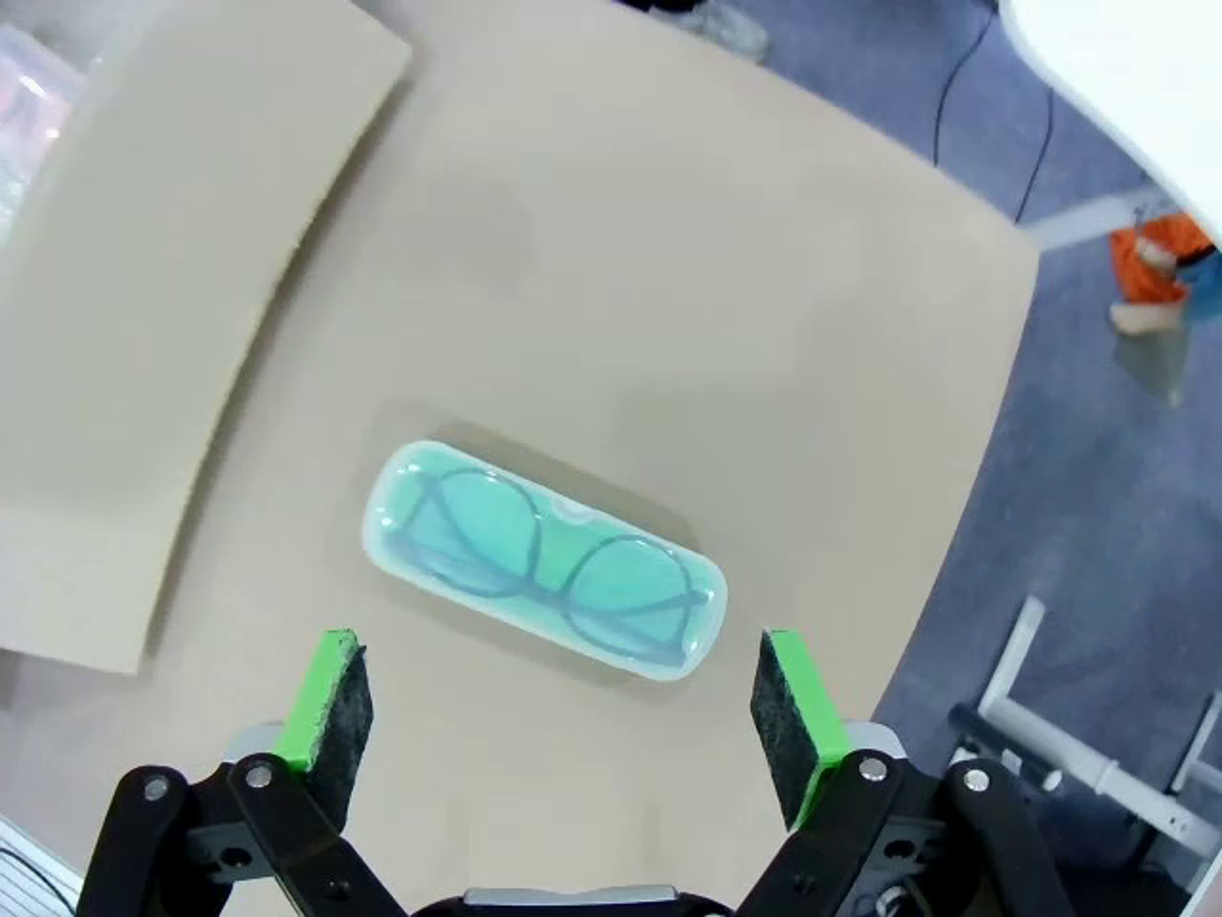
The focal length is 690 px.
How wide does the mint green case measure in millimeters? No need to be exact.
59 mm
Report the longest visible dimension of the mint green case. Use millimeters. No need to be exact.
161 mm
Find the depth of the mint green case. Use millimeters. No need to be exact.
287 mm
